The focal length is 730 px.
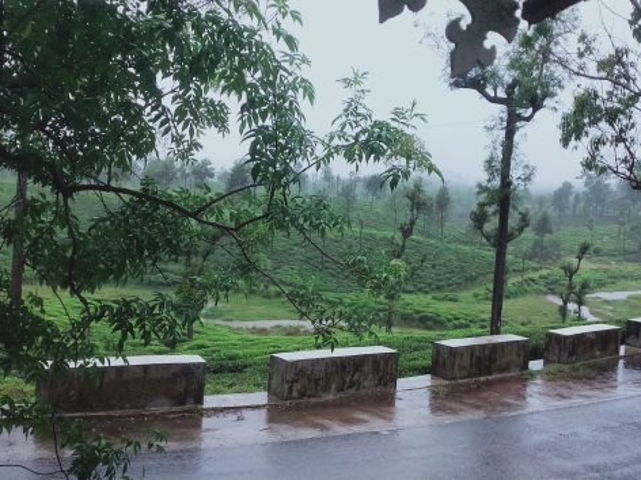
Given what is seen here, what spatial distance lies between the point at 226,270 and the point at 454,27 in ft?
9.46

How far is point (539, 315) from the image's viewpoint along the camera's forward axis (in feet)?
132

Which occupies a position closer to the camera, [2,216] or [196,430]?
[2,216]

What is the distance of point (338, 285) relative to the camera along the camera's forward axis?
40.8 metres

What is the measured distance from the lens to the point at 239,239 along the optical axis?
12.7ft

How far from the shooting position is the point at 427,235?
2277 inches

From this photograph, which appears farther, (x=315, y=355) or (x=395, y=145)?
(x=315, y=355)

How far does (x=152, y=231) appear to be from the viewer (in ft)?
10.4

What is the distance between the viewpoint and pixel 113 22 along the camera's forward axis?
120 inches

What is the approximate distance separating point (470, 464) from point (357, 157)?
12.8 ft

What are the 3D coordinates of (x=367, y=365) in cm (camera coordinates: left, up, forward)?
(-58, -154, 896)

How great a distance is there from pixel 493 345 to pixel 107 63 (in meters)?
8.27

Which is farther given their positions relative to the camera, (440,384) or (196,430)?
(440,384)

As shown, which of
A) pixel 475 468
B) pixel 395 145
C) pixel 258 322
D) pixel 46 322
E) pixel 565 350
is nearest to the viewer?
pixel 46 322

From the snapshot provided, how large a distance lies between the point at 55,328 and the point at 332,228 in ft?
5.27

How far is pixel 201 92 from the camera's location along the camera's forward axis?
13.1 ft

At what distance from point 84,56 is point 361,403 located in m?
6.34

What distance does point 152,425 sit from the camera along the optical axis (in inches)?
289

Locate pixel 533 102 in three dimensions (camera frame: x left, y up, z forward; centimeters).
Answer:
(-435, 282, 1475)

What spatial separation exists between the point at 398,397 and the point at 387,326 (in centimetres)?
1724

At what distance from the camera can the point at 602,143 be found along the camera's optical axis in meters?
13.4

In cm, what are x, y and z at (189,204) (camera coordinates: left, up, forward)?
(70, 19, 395)

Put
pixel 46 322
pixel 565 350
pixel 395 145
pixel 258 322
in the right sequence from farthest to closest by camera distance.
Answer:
pixel 258 322 > pixel 565 350 > pixel 395 145 > pixel 46 322
